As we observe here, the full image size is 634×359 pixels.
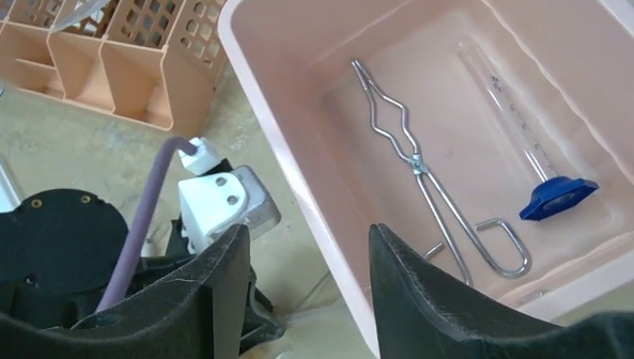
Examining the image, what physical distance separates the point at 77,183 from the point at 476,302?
549 millimetres

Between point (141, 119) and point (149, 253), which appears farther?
point (141, 119)

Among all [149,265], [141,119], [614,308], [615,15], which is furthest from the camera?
[141,119]

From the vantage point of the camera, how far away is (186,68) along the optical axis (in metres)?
0.456

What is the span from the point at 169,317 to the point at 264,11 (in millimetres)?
315

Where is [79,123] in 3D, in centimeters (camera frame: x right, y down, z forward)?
(-29.0, -6.8, 56.2)

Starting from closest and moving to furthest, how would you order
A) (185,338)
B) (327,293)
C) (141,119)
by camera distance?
1. (185,338)
2. (327,293)
3. (141,119)

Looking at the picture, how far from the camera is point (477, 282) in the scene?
0.367 meters

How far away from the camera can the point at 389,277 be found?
10.8cm

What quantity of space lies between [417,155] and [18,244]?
12.05 inches

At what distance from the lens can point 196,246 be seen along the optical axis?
29.2cm

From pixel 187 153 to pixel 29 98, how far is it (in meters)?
0.458

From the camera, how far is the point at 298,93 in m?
0.421

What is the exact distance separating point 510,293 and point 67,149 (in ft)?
1.669

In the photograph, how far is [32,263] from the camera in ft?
0.666

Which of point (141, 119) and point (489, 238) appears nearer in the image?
point (489, 238)

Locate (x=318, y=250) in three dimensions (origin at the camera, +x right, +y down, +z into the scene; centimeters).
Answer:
(0.1, 6.4, 42.1)

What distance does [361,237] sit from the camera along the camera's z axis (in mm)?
339

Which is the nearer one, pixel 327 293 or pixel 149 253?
pixel 327 293

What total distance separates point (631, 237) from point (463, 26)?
0.226 m

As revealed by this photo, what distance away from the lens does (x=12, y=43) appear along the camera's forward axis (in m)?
0.528

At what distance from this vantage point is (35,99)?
0.599m

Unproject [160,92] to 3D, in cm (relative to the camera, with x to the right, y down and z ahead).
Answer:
(-17.8, -9.9, 52.7)
